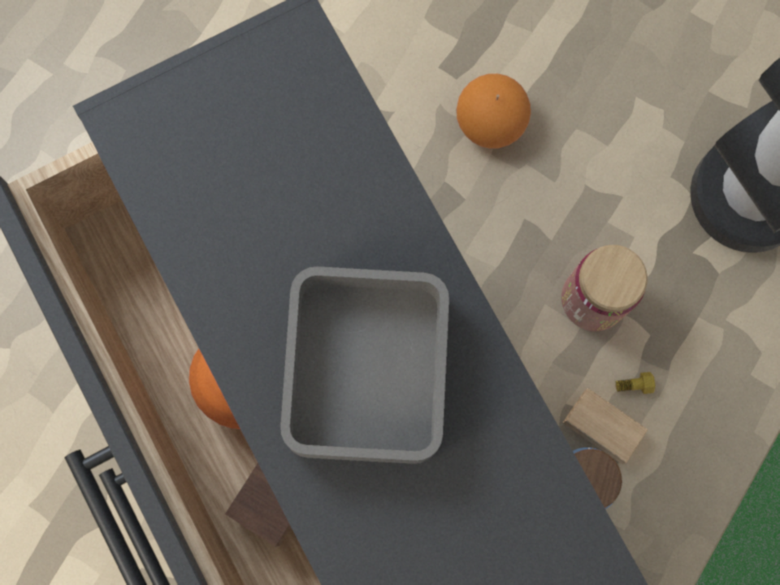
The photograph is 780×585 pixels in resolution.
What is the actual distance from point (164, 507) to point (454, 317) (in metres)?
0.194

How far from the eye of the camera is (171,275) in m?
0.705

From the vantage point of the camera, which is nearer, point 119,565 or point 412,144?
point 119,565

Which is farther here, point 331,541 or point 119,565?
point 119,565

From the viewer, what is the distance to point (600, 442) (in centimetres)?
120.5

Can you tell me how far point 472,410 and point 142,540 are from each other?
0.301 m

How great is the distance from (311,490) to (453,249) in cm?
15.8

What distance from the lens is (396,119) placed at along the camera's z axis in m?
1.291

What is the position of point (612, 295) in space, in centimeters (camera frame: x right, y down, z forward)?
(20.4, 0.3, 114.4)

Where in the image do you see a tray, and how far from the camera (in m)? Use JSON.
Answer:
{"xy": [365, 365], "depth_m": 0.694}

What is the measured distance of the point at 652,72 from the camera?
1.305 metres

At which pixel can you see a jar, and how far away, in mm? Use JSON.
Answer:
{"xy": [604, 288], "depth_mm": 1145}

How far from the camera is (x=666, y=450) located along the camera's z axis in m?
1.229

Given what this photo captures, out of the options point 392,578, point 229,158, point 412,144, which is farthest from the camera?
point 412,144

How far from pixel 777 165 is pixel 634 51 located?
0.282m

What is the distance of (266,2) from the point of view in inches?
51.69

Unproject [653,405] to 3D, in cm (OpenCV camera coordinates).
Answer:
(26.2, 11.2, 123.7)

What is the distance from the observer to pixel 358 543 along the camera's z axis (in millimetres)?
678

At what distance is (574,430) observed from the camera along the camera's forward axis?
1227mm
